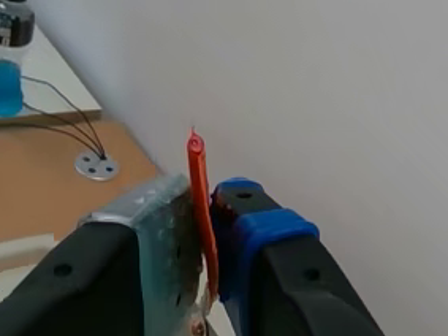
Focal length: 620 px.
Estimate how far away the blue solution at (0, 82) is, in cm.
104.8
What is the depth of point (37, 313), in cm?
7.8
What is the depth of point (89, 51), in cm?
119.8
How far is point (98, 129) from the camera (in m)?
1.124
